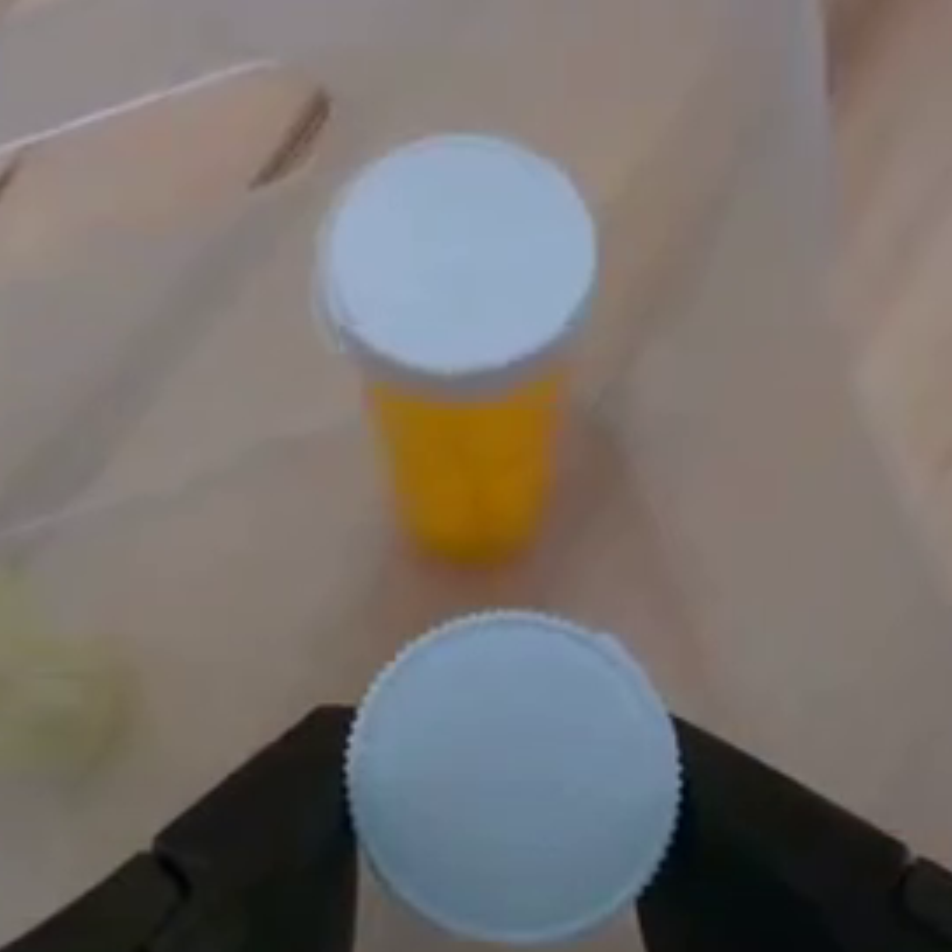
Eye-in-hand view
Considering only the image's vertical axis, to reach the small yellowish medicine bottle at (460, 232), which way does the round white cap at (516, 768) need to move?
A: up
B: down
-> A: up
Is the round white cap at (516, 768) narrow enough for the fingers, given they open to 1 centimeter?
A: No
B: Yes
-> A: No
